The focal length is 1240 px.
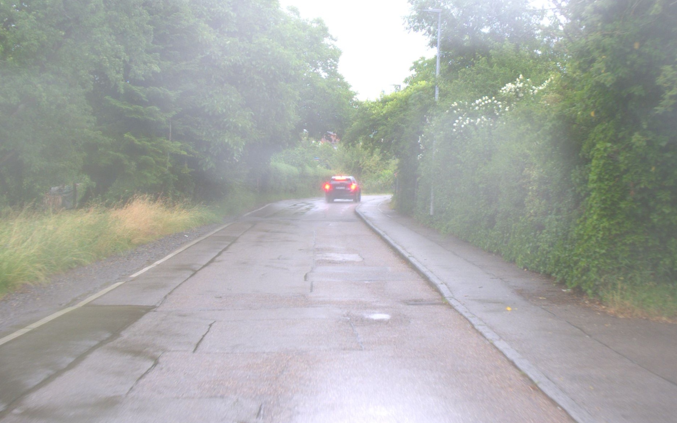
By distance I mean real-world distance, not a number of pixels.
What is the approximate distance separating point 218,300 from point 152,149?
22.7 m

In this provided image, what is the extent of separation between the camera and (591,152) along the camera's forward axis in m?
16.3

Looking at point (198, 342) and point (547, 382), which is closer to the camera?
point (547, 382)

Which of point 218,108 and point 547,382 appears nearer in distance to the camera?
point 547,382

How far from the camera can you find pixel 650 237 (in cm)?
1483

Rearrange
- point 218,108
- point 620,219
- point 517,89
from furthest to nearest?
point 218,108 → point 517,89 → point 620,219

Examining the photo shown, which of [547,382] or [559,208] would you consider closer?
[547,382]

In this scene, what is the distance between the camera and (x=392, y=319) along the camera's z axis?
13.6 m

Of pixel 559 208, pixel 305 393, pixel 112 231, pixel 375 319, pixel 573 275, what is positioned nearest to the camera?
pixel 305 393

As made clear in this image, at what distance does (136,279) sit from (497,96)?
379 inches

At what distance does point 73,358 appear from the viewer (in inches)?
431

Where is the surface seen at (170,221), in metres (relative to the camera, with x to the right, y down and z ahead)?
(-4.42, 0.26, 32.53)

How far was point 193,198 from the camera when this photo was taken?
1583 inches

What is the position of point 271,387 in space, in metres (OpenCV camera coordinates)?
(-0.51, 1.32, 9.33)

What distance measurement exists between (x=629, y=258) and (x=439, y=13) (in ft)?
72.4

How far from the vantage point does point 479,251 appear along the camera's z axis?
2438 centimetres

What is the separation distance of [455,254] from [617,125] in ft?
27.1

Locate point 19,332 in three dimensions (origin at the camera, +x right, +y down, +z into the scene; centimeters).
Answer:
(-326, 123, 1265)

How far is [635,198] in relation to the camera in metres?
14.8

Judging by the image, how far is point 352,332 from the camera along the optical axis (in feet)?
41.0

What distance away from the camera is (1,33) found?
2654cm

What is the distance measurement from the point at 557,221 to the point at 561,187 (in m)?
0.51

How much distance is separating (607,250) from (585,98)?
317 cm
